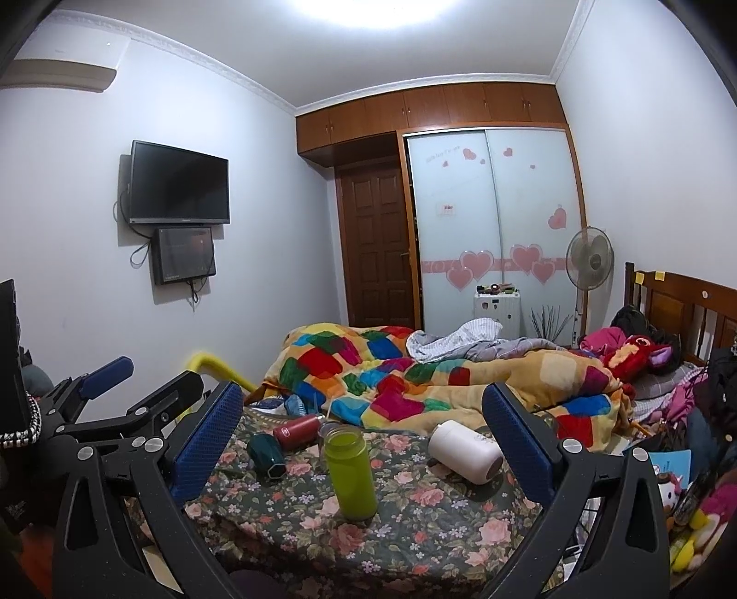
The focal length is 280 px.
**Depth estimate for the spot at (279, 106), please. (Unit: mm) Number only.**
2145

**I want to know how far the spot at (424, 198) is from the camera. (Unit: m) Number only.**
2.256

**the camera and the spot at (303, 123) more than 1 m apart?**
yes

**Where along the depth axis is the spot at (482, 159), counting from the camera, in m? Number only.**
1.995

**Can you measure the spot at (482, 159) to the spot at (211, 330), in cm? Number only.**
240.6

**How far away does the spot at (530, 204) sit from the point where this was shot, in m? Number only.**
1.928

